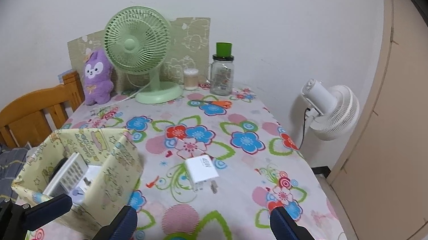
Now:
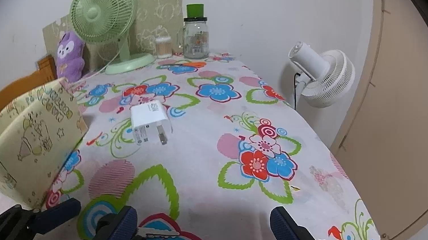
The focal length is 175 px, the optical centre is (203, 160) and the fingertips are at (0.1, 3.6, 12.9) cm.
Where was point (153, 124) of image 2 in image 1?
[209, 180]
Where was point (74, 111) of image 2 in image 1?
[135, 158]
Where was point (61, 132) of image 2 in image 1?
[128, 178]
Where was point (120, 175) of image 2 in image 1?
[187, 217]
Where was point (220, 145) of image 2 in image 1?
[254, 196]
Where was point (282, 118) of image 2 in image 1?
[295, 169]
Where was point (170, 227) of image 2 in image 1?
out of view
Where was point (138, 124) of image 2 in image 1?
[198, 179]
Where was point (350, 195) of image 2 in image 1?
[336, 230]
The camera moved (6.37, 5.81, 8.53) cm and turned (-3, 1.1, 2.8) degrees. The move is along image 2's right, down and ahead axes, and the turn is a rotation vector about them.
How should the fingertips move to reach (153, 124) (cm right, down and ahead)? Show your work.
Match in image 1: (209, 180)
Lens distortion: small
With the camera's turn undone = (209, 180) rotated by (3, -1.1, -2.8) degrees = (206, 171)
Parallax in x = 206 - 153 = 53 px
Pixels from centre = 206 - 203 = 3 px
Depth = (focal length * move right - pixels from centre * move ahead) / parallax = (175 * 6.37 - 3 * 8.53) / 53 = (1114.75 - 25.59) / 53 = 1089.16 / 53 = 20.6 cm
Right of the camera ≈ -6.1 cm
Down from the camera ≈ -4.3 cm
Offset = (right, down, depth) - fingertips = (-6.1, -4.3, 20.6) - (0.1, 3.6, 12.9) = (-6.2, -7.9, 7.7) cm
Would the fingertips close on that exact spot? no
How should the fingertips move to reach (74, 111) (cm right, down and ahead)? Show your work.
Match in image 1: (135, 158)
Lens distortion: too large to triangulate
Depth ≈ 19.2 cm
Right of the camera ≈ -18.3 cm
Down from the camera ≈ -6.9 cm
Offset = (right, down, depth) - fingertips = (-18.3, -6.9, 19.2) - (0.1, 3.6, 12.9) = (-18.4, -10.5, 6.3) cm
Would the fingertips close on that exact spot? no
